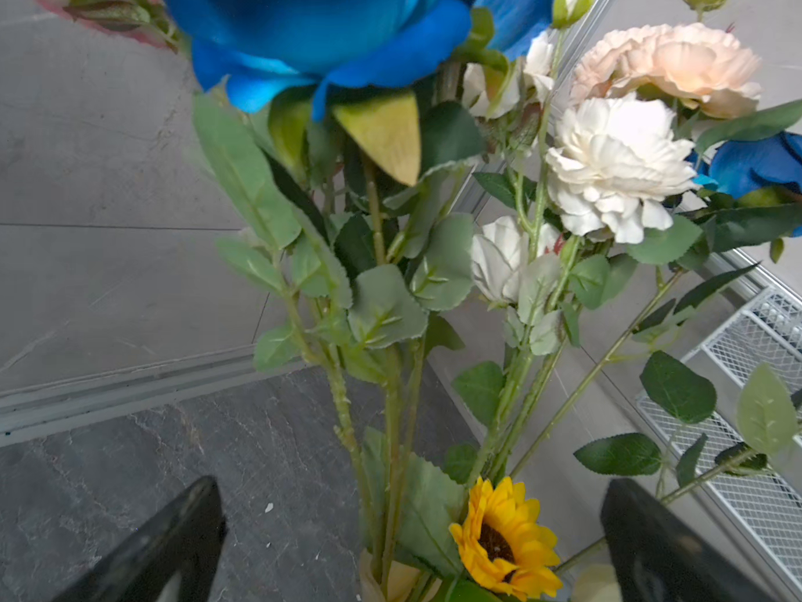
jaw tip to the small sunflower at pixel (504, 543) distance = 18.8 centimeters
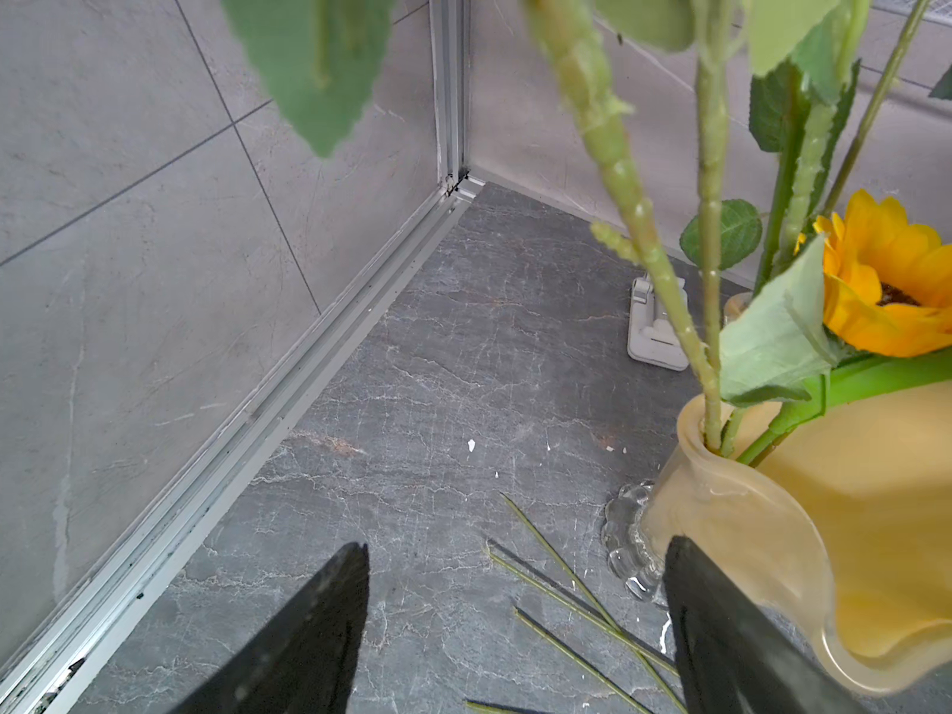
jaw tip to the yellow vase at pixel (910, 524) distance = 19.2 centimeters
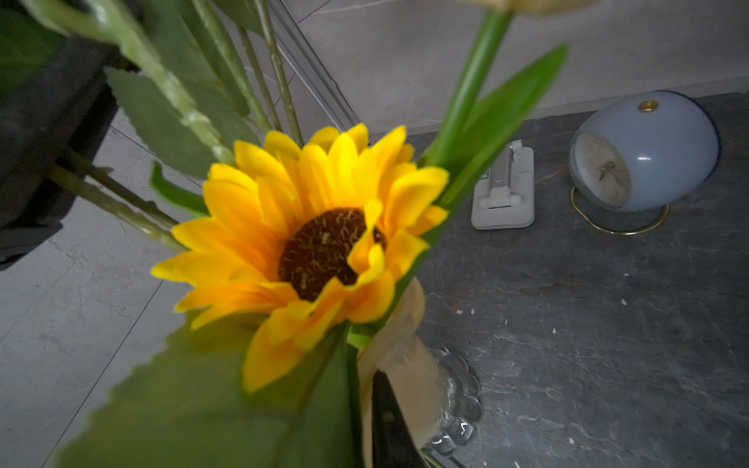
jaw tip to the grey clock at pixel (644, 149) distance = 24.9 centimeters
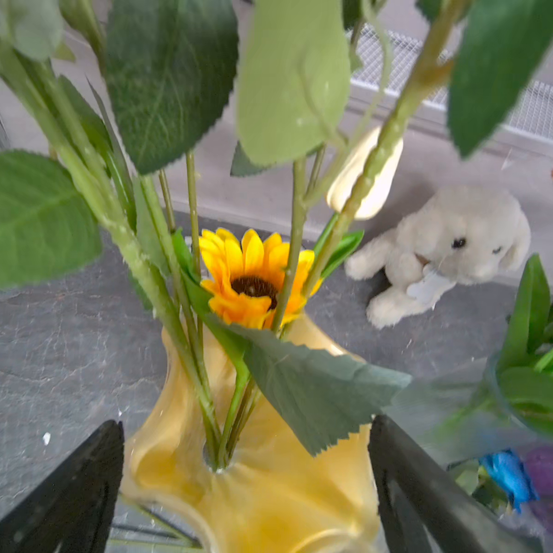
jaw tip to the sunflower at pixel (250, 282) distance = 8.4 centimeters
